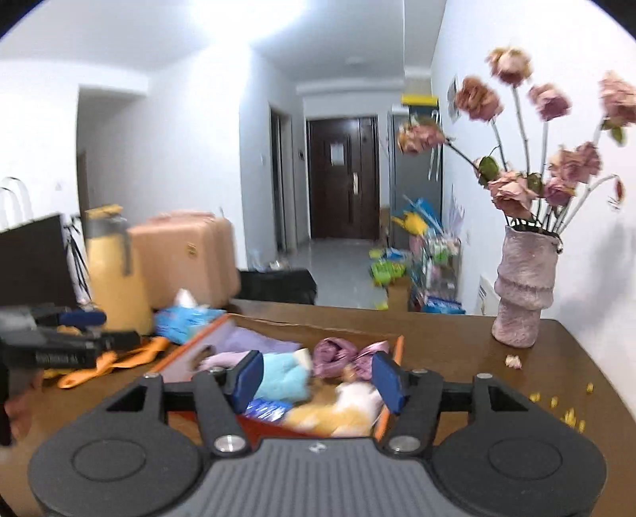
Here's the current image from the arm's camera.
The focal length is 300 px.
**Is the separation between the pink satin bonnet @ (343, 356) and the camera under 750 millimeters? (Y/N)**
Y

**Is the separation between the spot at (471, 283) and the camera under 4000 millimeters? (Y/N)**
Y

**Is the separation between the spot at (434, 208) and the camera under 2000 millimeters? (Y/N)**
N

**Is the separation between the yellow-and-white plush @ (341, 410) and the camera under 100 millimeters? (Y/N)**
N

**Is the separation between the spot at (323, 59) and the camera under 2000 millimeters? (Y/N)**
N

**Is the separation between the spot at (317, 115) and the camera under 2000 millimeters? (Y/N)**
N

